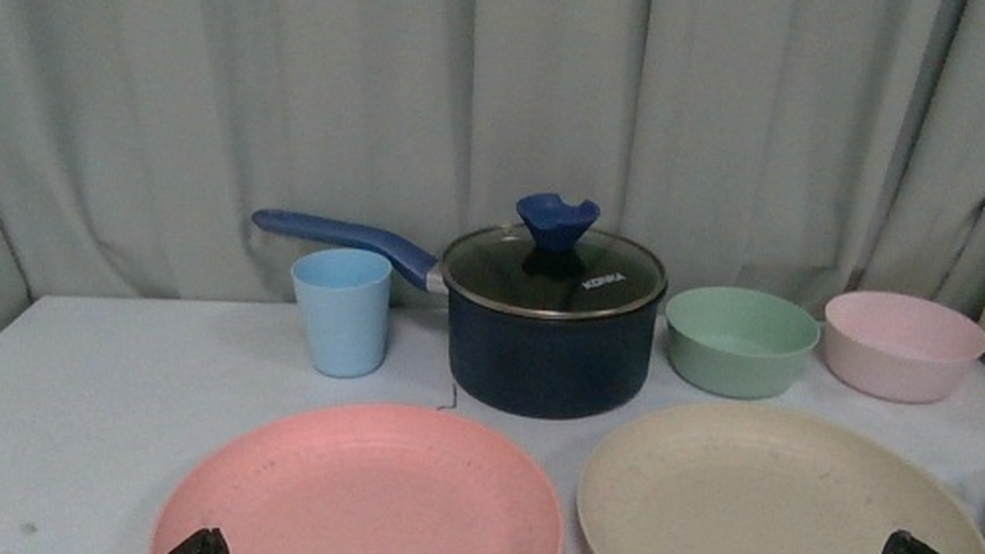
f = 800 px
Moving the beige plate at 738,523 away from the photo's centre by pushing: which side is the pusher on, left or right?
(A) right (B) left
B
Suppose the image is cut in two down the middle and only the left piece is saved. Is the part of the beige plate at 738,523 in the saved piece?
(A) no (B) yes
A
